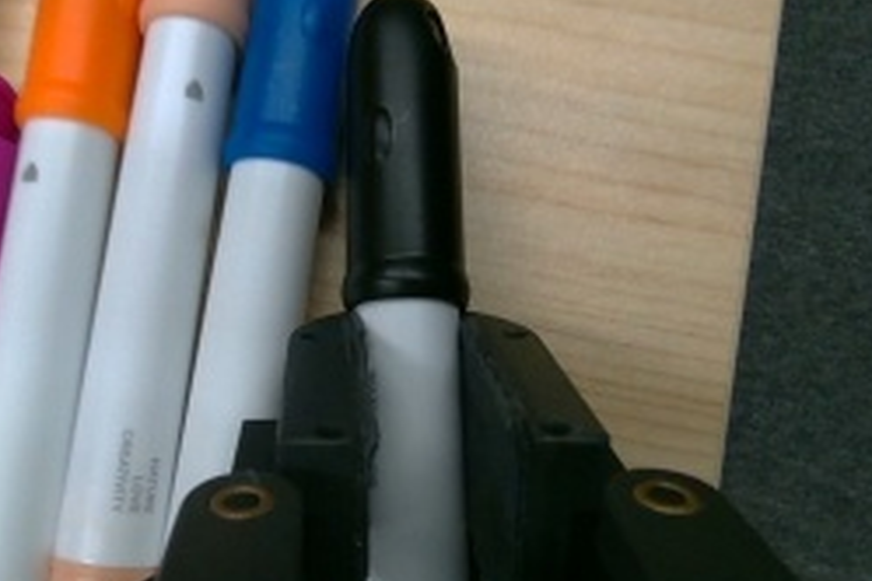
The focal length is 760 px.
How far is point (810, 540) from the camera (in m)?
0.74
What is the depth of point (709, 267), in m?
0.12
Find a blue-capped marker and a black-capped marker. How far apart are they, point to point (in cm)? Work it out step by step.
Blue-capped marker: at (292, 43), depth ≈ 11.6 cm
Black-capped marker: at (404, 127), depth ≈ 9.2 cm
Difference across the image ≈ 2.4 cm
Depth difference = 11.6 - 9.2 = 2.4 cm
Straight-line distance = √(difference across the image² + depth difference²) = √(2.4² + 2.4²) = 3.4 cm
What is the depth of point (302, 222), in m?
0.11
